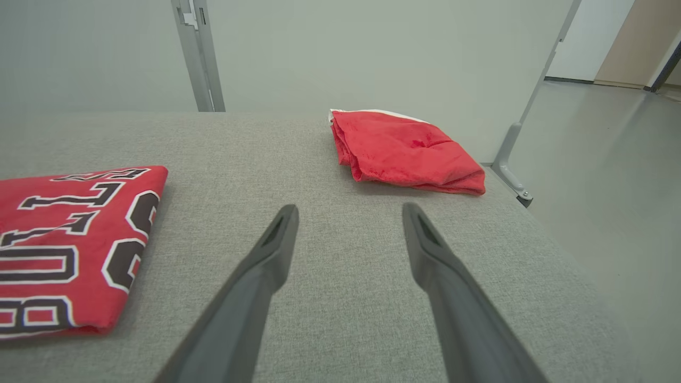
distance camera to the spot at pixel x=355, y=53:
66 centimetres
true distance the spot at pixel x=491, y=150 to the spot at pixel x=282, y=61:
79 centimetres
distance camera to the spot at pixel x=116, y=347:
15 centimetres
the spot at pixel x=491, y=150 observed depth:
96 centimetres
farther one between the spot at pixel x=69, y=32 and the spot at pixel x=397, y=289:
the spot at pixel x=69, y=32
